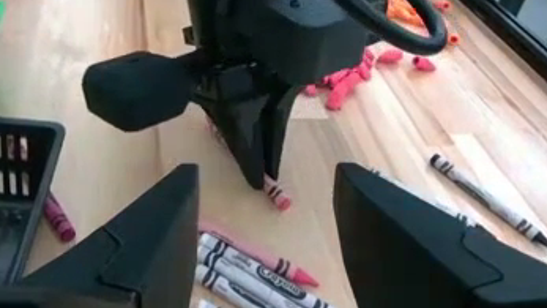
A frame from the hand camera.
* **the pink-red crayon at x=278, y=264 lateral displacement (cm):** right 2
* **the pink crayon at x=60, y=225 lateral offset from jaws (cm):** left 10
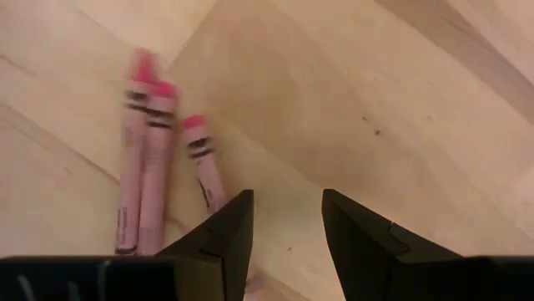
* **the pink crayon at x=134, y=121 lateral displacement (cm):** left 6
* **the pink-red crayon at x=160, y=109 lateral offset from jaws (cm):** left 5
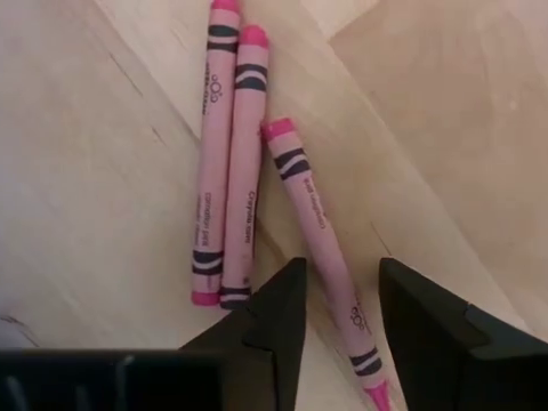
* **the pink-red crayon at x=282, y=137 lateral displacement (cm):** left 2
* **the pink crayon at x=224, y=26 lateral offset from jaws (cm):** left 3
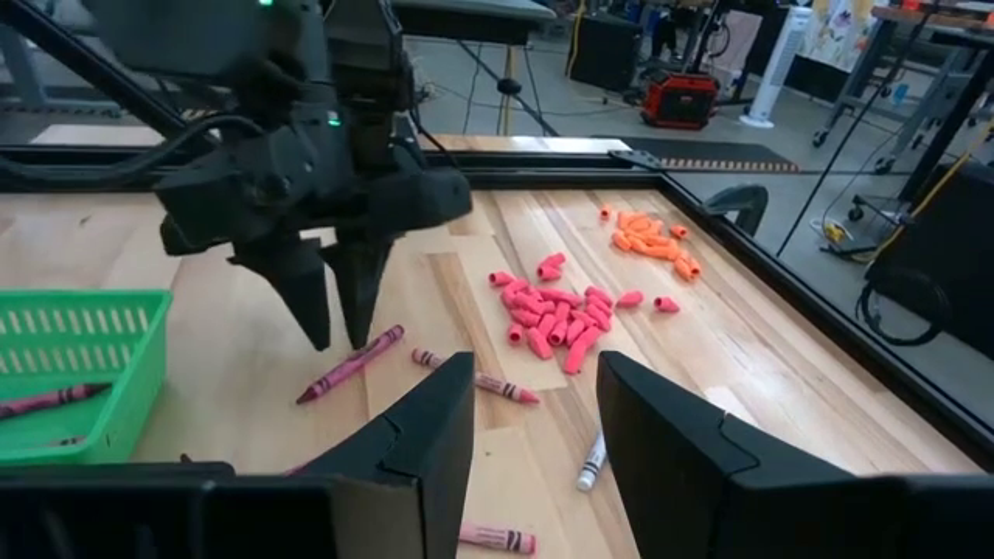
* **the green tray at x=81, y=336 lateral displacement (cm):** left 25
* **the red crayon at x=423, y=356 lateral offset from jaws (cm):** left 6
